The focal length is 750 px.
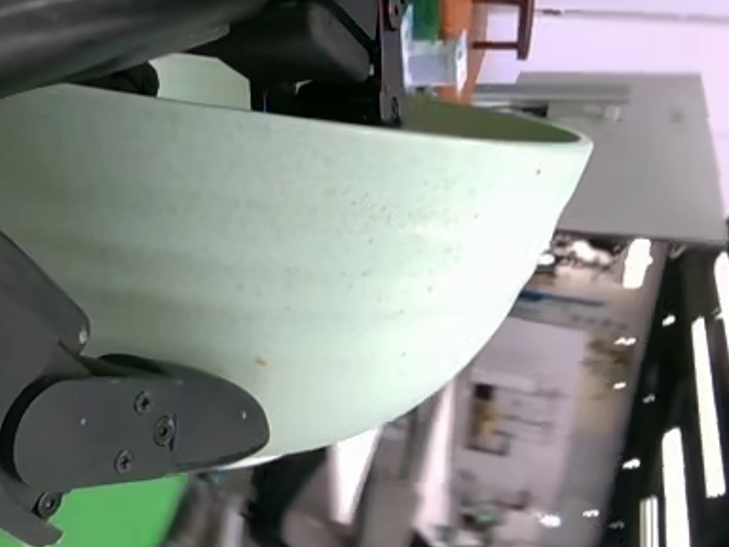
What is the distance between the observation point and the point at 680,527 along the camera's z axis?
517.7 cm

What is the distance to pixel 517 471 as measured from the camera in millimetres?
5721

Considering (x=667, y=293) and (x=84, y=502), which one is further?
(x=667, y=293)

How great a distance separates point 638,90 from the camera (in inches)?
51.25

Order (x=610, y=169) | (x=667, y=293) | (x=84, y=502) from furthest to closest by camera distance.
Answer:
1. (x=667, y=293)
2. (x=610, y=169)
3. (x=84, y=502)

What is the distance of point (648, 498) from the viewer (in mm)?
5442

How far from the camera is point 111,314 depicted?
0.380ft

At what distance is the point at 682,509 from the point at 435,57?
5.133 metres

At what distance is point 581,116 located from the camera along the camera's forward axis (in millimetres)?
1270

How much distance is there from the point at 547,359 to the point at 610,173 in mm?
4720

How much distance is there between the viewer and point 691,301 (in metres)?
5.557

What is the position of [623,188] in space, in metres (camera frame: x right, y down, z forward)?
(0.383, -0.127, 1.136)

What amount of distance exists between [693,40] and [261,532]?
1.530 metres

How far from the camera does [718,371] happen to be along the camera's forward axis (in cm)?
513.7

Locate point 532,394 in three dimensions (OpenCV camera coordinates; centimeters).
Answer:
(123.3, 88.3, 575.4)

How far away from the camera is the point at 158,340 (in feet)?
0.392

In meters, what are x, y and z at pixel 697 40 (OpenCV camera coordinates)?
(0.767, -0.539, 1.747)

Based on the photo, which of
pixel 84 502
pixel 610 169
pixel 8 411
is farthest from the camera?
pixel 610 169

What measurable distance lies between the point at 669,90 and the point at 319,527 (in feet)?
3.910

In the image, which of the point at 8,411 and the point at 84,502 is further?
the point at 84,502

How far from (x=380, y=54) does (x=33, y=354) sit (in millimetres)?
79

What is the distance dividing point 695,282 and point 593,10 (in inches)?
167.13
